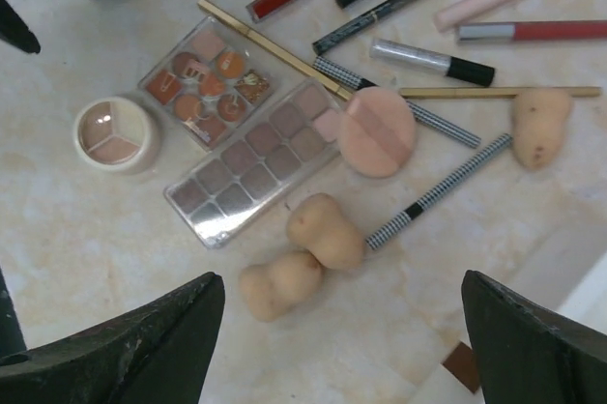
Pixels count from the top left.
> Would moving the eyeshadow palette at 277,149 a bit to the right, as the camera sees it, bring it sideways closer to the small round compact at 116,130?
no
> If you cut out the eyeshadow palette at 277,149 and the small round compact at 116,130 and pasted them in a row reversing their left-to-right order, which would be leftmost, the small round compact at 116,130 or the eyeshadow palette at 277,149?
the eyeshadow palette
